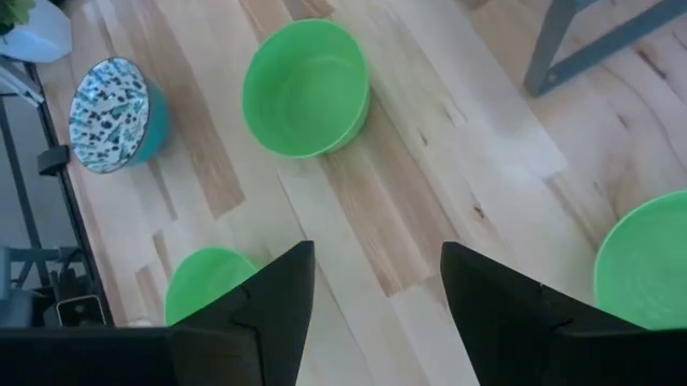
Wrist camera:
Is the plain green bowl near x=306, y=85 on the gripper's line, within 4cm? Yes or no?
no
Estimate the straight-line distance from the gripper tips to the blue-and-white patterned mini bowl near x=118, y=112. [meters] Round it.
The blue-and-white patterned mini bowl near x=118, y=112 is 0.42m away.
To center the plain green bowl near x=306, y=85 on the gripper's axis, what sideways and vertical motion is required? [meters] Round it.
Go 0.05m left and 0.04m up.
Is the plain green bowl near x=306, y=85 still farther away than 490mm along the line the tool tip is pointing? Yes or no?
no
